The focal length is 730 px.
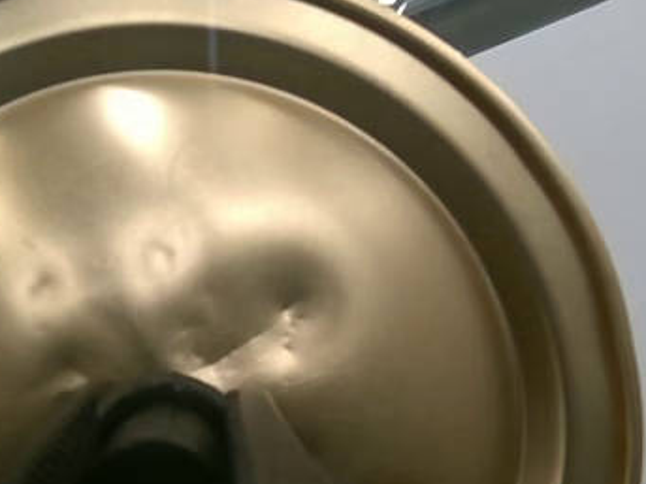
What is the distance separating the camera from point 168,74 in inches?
6.06

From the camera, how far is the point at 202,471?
0.11m

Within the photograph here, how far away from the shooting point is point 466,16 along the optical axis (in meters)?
4.25

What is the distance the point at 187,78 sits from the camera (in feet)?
0.51

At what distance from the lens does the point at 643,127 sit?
0.58 m

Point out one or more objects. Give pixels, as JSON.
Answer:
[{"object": "lid", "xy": [189, 185]}]

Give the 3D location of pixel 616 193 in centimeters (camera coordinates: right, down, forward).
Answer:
(21.8, -3.7, 57.3)

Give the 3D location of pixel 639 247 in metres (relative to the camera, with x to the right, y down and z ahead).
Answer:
(0.231, 0.004, 0.565)

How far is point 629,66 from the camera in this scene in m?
0.60

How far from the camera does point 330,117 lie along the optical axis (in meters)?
0.16

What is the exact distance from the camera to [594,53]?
0.60m
